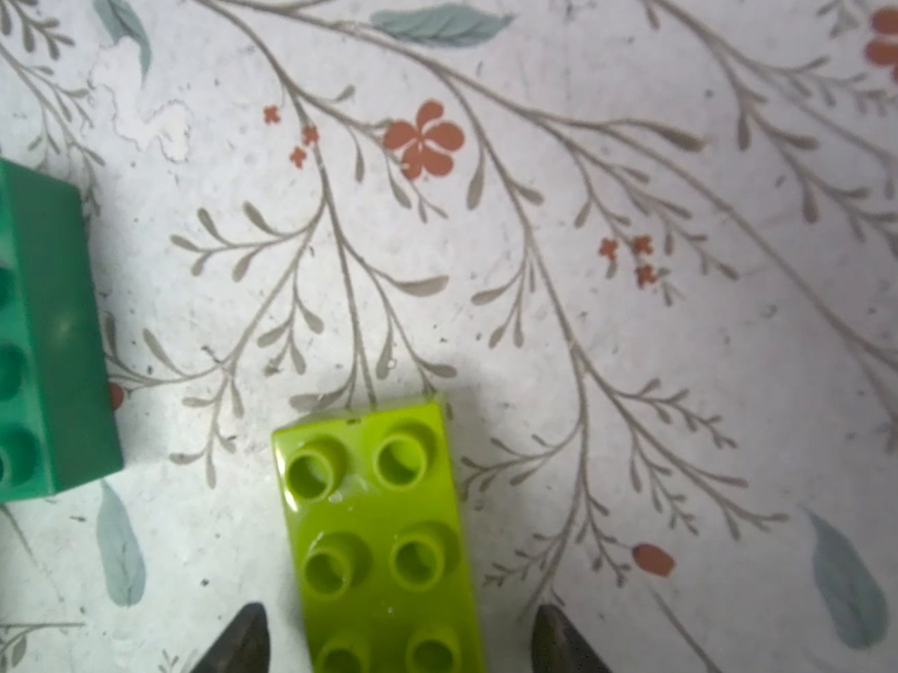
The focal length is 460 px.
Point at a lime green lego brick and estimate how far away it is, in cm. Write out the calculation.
Position in the image: (375, 533)
Edges: (304, 616), (470, 587)
Size in pixels = √((470 - 304)² + (616 - 587)²) = 169 px
True size ≈ 2.9 cm
Distance from the camera = focal length · true size / size in pixels = 460 · 2.9 / 169 = 7.9 cm
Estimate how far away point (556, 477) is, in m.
0.098
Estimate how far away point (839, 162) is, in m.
0.087
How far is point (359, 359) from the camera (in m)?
0.102
